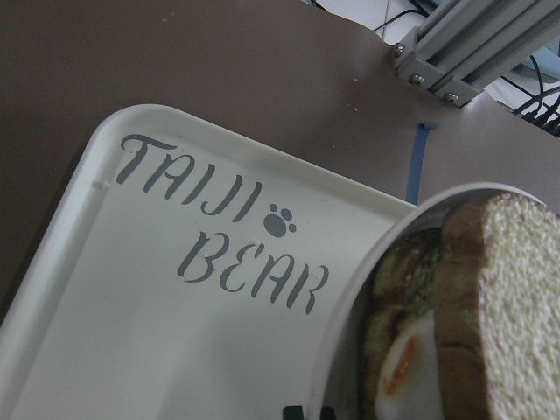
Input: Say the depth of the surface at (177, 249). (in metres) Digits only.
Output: 0.211
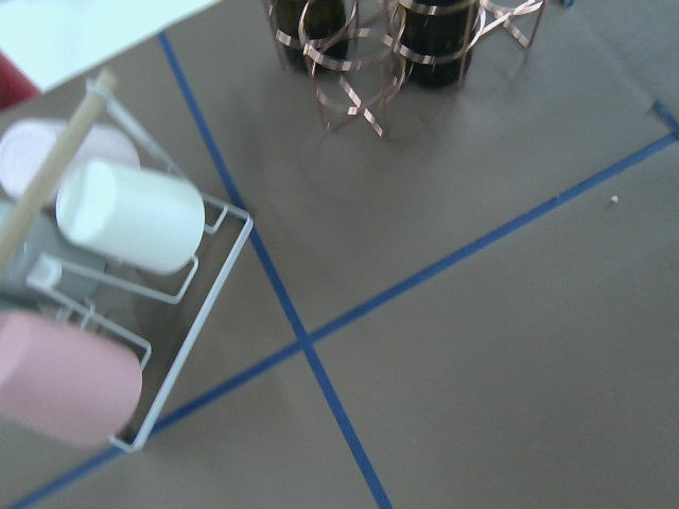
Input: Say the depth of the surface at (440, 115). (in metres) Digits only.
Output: 0.498
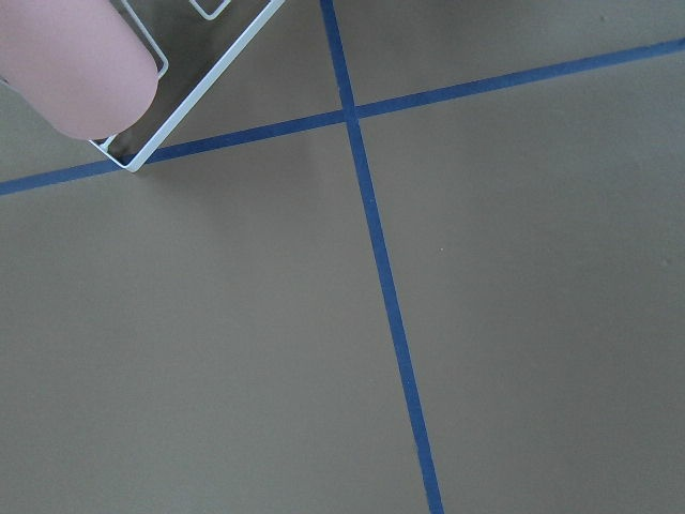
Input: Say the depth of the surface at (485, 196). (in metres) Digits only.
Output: 0.373
